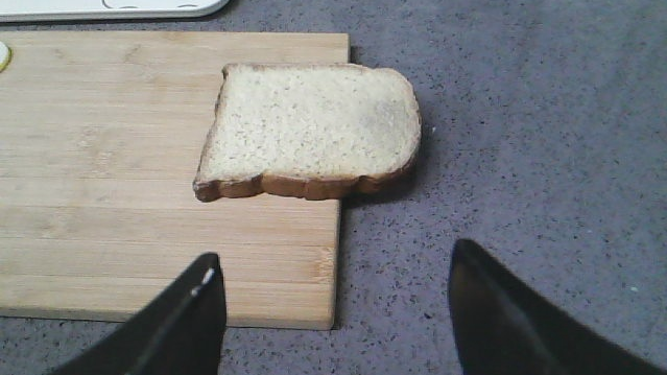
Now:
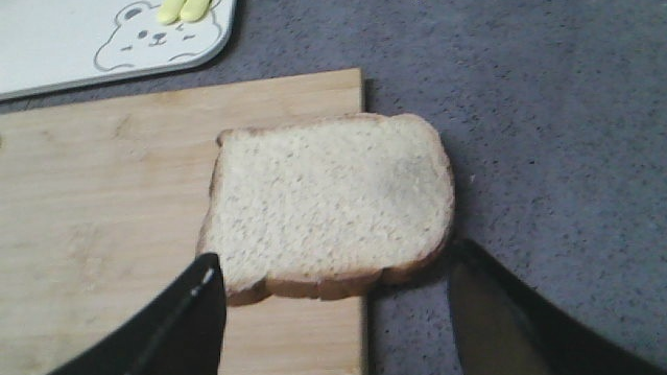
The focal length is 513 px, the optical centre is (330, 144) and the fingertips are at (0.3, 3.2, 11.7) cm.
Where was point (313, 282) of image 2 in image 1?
[303, 180]
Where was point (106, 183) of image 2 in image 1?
[117, 96]
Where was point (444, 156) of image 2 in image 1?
[414, 102]
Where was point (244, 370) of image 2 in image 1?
[237, 243]
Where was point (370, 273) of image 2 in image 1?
[349, 178]
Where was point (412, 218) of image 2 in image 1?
[386, 144]
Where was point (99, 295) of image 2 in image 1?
[109, 180]
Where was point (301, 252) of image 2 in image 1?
[293, 159]
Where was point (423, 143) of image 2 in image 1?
[398, 91]
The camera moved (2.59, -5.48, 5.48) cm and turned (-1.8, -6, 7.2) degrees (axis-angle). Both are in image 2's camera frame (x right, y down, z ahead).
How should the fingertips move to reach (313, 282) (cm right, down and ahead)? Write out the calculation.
Same point in image 1: (303, 180)
Lens distortion: small
With the camera's turn undone = (303, 180) rotated by (1.8, 6, -7.2) degrees = (360, 164)
Disparity in y = 164 - 282 = -118 px
Pixels from centre = 164 - 144 = 20 px
Depth = (focal length * move down - pixels from centre * move ahead) / disparity = (513 * (-5.48) - 20 * 5.48) / (-118) = (-2811.24 - 109.6) / (-118) = -2920.84 / (-118) = 24.8 cm
Right of the camera = (x - centre x) * depth / focal length = (313 - 330) * 24.8 / 513 = -0.8 cm
Down from the camera = (y - centre y) * depth / focal length = (282 - 144) * 24.8 / 513 = 6.7 cm
Offset = (right, down, depth) - fingertips = (-0.8, 6.7, 24.8) - (0.3, 3.2, 11.7) = (-1.1, 3.5, 13.1) cm
Would the fingertips close on that exact spot? no
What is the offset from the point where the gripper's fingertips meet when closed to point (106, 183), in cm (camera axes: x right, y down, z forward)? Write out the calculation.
Same point in image 1: (117, 96)
Lens distortion: small
With the camera's turn undone = (117, 96) rotated by (1.8, 6, -7.2) degrees = (172, 105)
Disparity in y = 105 - 183 = -78 px
Pixels from centre = 105 - 144 = -39 px
Depth = (focal length * move down - pixels from centre * move ahead) / disparity = (513 * (-5.48) - (-39) * 5.48) / (-78) = (-2811.24 - (-213.72)) / (-78) = -2597.52 / (-78) = 33.3 cm
Right of the camera = (x - centre x) * depth / focal length = (106 - 330) * 33.3 / 513 = -14.5 cm
Down from the camera = (y - centre y) * depth / focal length = (183 - 144) * 33.3 / 513 = 2.5 cm
Offset = (right, down, depth) - fingertips = (-14.5, 2.5, 33.3) - (0.3, 3.2, 11.7) = (-14.8, -0.7, 21.6) cm
Would the fingertips close on that exact spot? no
